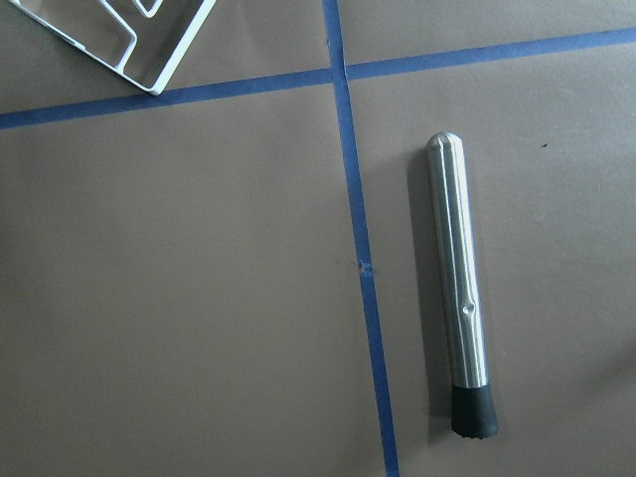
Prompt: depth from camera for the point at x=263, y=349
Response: approx. 0.328 m

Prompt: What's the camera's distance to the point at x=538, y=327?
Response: approx. 0.335 m

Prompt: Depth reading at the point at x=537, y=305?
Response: approx. 0.334 m

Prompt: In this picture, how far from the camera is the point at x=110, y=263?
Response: approx. 0.318 m

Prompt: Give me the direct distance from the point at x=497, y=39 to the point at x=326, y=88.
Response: approx. 0.121 m

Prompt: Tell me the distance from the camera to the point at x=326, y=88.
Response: approx. 0.312 m

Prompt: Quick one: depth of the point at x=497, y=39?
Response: approx. 0.314 m

